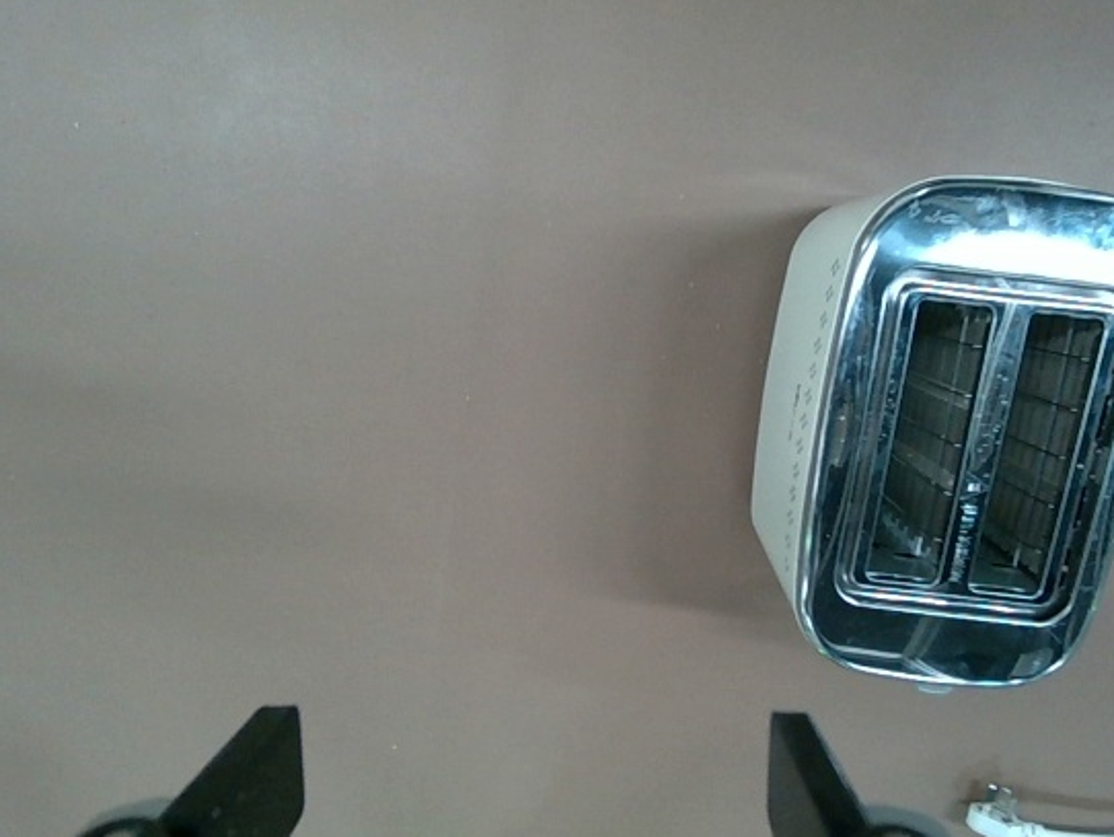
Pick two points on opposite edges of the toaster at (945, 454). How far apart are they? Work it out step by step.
Physical size: about 24.7 cm
Opposite edges: (898, 676), (1004, 177)
Size in the image = sqrt((1004 - 898)^2 + (676 - 177)^2) = 510 px
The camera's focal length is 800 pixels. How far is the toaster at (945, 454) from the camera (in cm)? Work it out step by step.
Distance from the camera = focal length * physical size / size in the image = 800 * 24.7 / 510 = 38.7 cm
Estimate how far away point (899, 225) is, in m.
0.360
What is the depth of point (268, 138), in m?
0.536
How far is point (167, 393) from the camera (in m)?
0.575
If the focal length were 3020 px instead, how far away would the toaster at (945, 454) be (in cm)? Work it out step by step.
Distance from the camera = focal length * physical size / size in the image = 3020 * 24.7 / 510 = 146.3 cm
